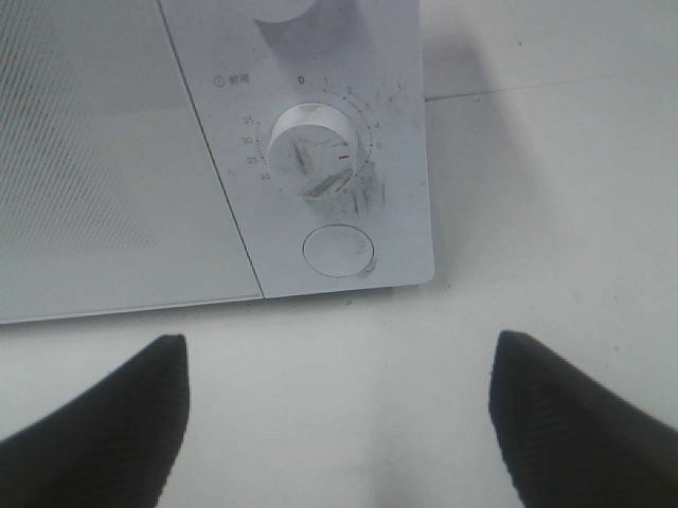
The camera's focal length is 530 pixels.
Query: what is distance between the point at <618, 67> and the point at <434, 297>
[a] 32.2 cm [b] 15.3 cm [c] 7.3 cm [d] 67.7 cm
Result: a
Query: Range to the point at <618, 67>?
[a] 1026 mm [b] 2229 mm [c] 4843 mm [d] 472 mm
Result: d
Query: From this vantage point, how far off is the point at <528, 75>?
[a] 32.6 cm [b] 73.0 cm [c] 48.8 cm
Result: c
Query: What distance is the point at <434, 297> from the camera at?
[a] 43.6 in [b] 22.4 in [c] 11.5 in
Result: c
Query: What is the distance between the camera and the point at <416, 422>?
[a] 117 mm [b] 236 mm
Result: b
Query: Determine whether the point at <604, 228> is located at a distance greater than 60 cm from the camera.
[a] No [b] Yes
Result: a
